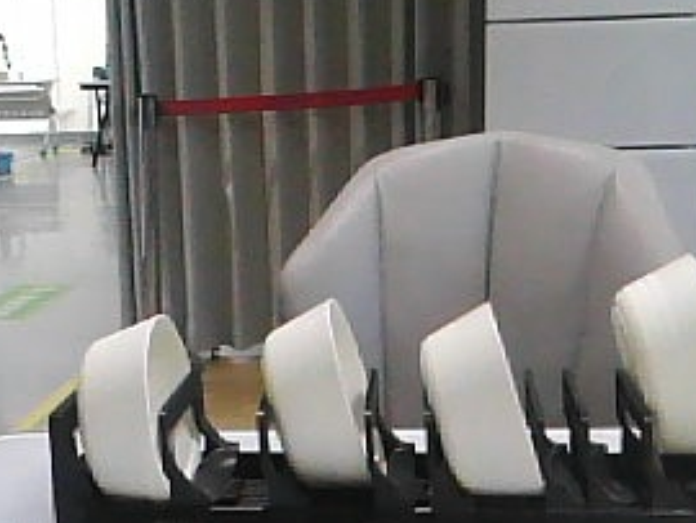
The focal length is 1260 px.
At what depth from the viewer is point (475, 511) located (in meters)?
0.703

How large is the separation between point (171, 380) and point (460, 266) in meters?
0.844

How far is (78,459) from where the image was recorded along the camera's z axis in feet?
2.354

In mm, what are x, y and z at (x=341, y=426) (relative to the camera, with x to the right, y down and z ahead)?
(-4, 93, 708)

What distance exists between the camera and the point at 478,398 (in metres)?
0.690

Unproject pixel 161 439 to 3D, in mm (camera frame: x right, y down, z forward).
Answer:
(-107, 102, 715)

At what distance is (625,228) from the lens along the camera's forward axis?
1471mm

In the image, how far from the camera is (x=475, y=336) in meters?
0.716

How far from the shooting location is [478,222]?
1.574 metres

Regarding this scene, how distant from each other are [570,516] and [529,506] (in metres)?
0.024

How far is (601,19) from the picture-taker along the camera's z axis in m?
3.041

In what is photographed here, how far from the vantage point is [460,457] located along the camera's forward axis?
69.8 centimetres

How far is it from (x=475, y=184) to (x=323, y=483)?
902 millimetres

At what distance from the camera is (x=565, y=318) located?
1.505 metres

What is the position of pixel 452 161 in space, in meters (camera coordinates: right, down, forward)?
(0.131, -0.126, 1.601)

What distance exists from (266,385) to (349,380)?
0.060 meters
